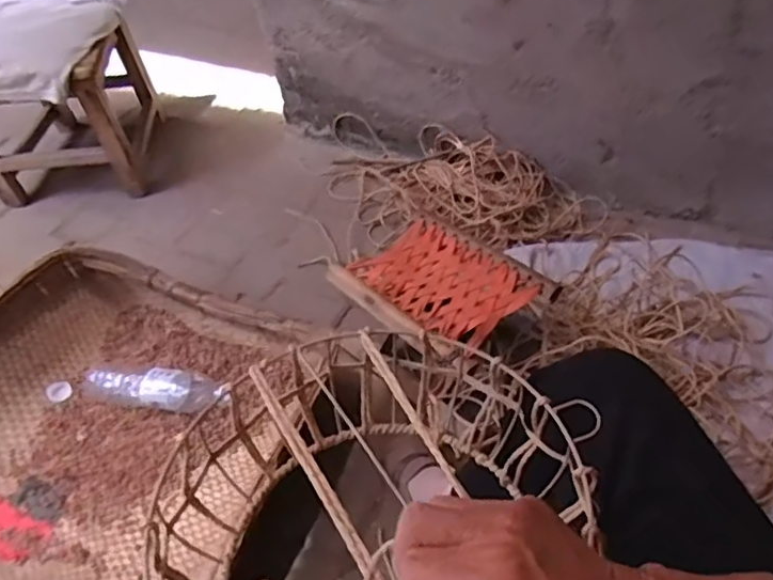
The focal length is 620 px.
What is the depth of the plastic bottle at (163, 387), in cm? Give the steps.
Opposite edges: (82, 382), (225, 395)
Real size ≈ 22.6 cm
Size in pixels = sqrt((225 - 82)^2 + (395 - 382)^2) = 144 px
Distance from the camera = focal length * real size / size in pixels = 620 * 22.6 / 144 = 97.3 cm
